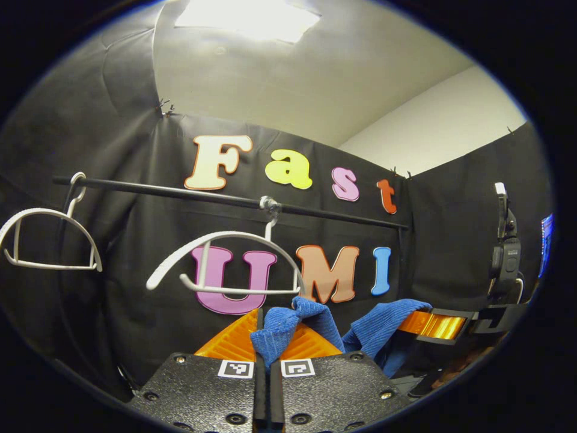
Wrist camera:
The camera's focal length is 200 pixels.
Prompt: please estimate depth for the point at 233,349
Response: 7.6 cm

Prompt: please estimate depth for the black rail at 218,197
Response: 28.9 cm

Prompt: please estimate depth for the point at 415,293
Response: 91.3 cm

Prompt: please estimate depth for the point at 184,294
Response: 53.0 cm

Prompt: please estimate depth for the point at 152,230
Response: 54.1 cm

Prompt: please estimate depth for the point at 250,119
Response: 175.2 cm

Prompt: Estimate depth: the point at 381,98.
Response: 145.7 cm

